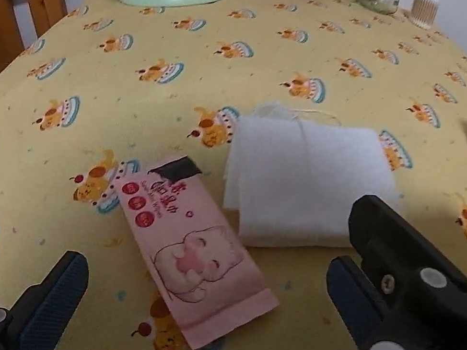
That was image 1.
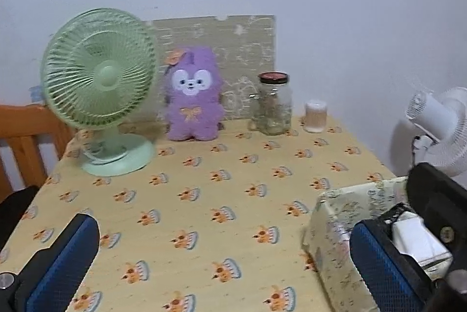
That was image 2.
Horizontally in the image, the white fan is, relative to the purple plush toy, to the right.
